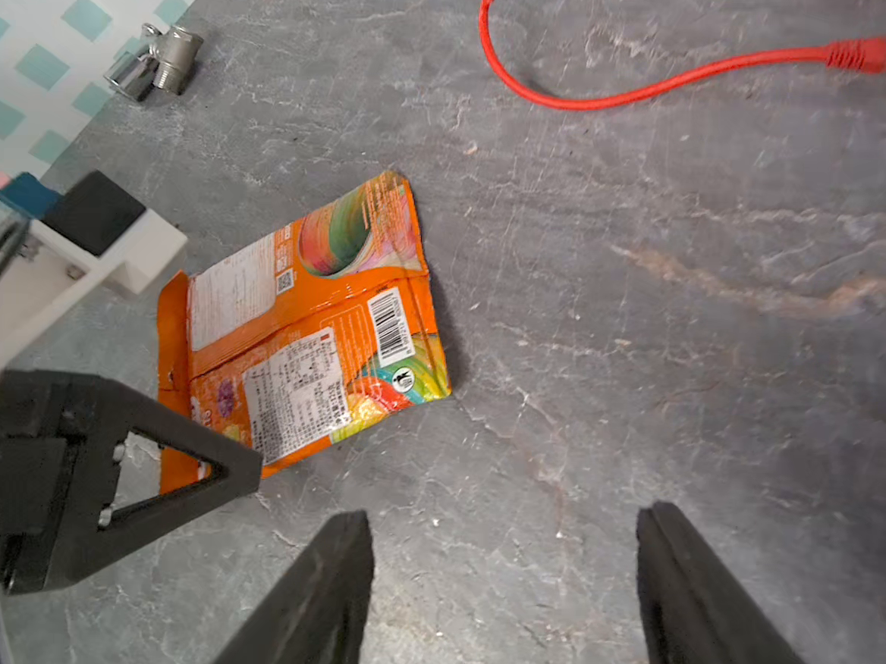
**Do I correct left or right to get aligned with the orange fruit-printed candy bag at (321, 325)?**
left

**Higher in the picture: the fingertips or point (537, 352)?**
Point (537, 352).

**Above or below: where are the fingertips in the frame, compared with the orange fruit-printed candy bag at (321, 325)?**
Below.

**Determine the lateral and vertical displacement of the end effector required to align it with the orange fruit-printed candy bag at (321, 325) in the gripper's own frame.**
10.0 cm left; 6.5 cm down.

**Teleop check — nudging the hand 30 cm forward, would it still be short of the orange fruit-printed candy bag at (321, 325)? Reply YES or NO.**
NO.

